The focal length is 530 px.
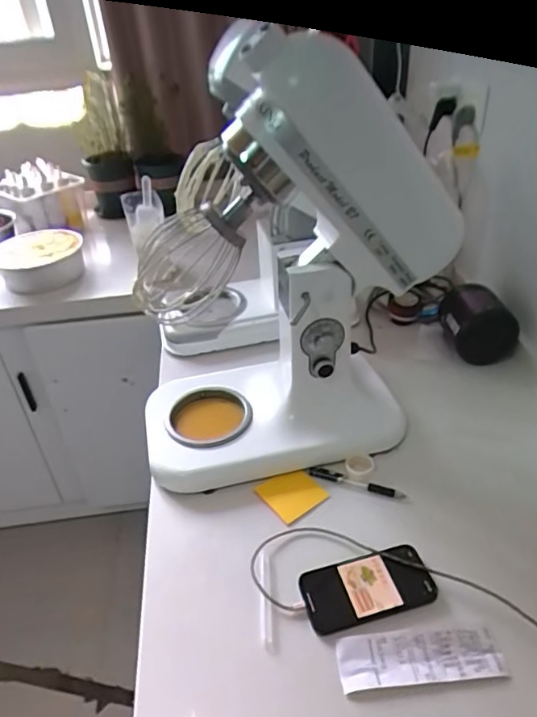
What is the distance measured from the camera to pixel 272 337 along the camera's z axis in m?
1.02

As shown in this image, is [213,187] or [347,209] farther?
[213,187]

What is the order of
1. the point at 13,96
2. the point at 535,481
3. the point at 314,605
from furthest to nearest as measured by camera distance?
the point at 13,96, the point at 535,481, the point at 314,605

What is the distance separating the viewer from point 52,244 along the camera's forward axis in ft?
4.21

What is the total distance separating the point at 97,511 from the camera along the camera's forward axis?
1.64 m

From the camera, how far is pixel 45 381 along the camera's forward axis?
130.3 cm

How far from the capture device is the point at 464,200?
1.08m

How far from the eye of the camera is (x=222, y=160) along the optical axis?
0.94 m

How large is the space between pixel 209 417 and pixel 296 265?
291 millimetres

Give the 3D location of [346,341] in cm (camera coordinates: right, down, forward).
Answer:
(11.2, -2.5, 76.5)

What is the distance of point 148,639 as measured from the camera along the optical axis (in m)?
0.57

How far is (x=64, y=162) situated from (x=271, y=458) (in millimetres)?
1254

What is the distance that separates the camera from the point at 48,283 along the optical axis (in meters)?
1.26

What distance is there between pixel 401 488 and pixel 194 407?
343 mm

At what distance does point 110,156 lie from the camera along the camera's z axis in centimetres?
160.2

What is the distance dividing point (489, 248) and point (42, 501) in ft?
4.54

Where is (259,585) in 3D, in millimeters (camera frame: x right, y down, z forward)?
(-11, 265, 617)

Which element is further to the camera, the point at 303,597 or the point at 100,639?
the point at 100,639

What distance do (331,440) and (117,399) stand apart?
77.2 centimetres

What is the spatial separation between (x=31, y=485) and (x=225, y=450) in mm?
1008

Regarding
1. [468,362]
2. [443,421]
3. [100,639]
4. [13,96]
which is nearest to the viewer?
[443,421]

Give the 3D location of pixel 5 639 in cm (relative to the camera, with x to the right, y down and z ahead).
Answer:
(-69.0, 73.7, 138.8)

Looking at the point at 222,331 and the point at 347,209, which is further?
the point at 222,331
